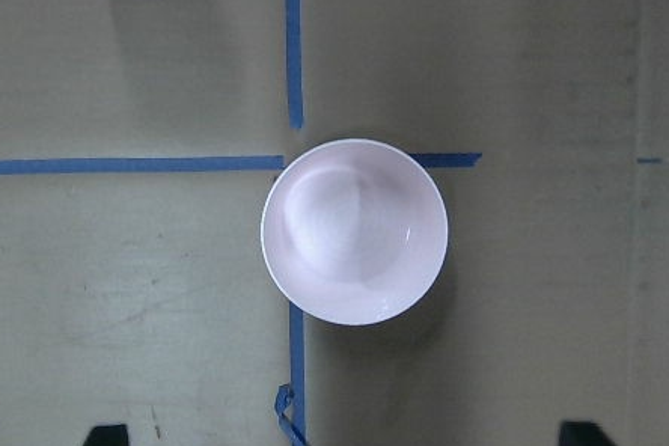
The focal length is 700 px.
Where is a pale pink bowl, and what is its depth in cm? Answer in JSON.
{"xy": [353, 232], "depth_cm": 48.4}
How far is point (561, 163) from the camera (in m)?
0.481
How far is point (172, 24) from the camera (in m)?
0.475
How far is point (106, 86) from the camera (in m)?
0.479
